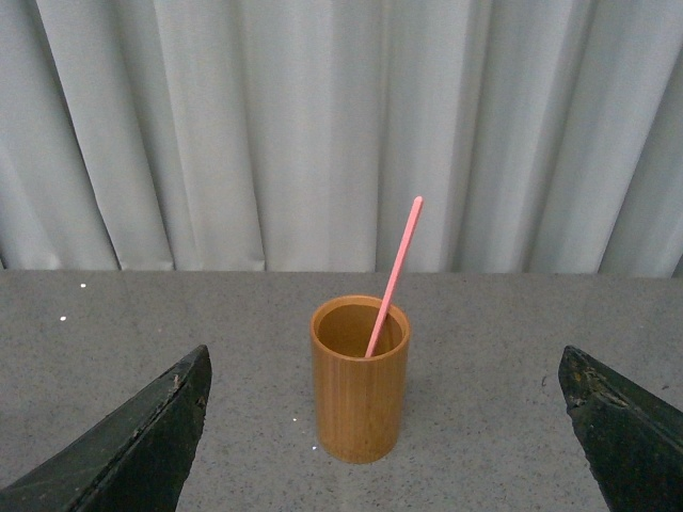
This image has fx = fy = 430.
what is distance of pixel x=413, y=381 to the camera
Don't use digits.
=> forty-seven centimetres
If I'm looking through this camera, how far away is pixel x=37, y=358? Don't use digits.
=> fifty centimetres
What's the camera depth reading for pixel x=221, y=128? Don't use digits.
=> fifty-four centimetres
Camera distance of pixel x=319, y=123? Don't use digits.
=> fifty-four centimetres
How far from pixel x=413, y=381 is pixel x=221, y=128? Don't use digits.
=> thirty-nine centimetres
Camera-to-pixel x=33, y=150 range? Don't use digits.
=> fifty-six centimetres
